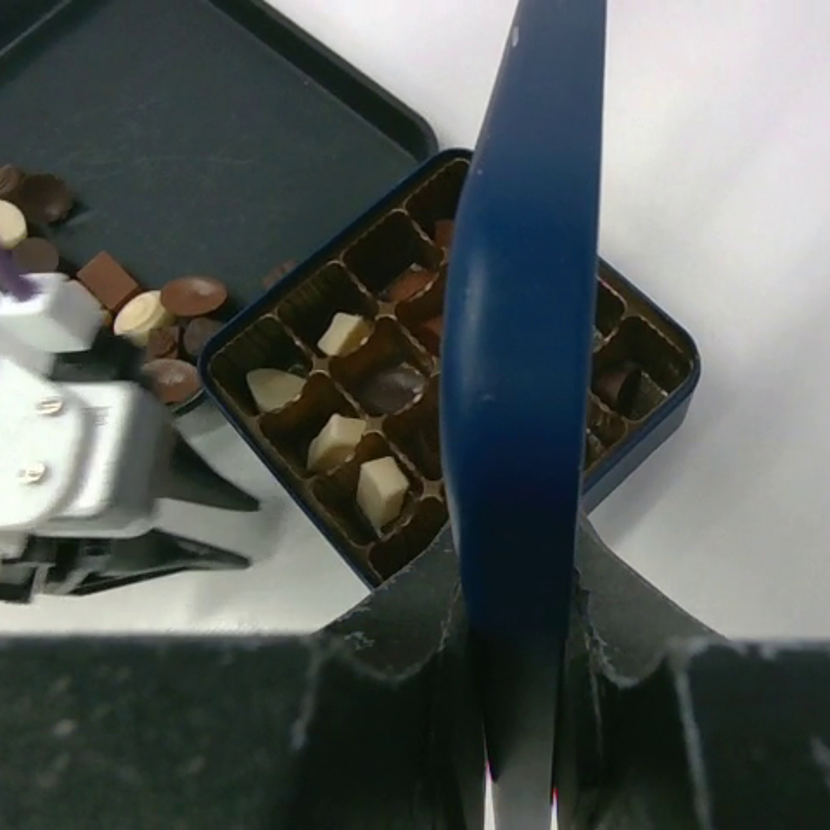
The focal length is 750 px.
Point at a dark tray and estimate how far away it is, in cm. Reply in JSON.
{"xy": [227, 142], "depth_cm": 47.2}
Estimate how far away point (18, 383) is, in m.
0.21
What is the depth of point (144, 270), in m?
0.45
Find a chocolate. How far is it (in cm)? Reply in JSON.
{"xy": [192, 294], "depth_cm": 41.9}
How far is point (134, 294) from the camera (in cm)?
42.6
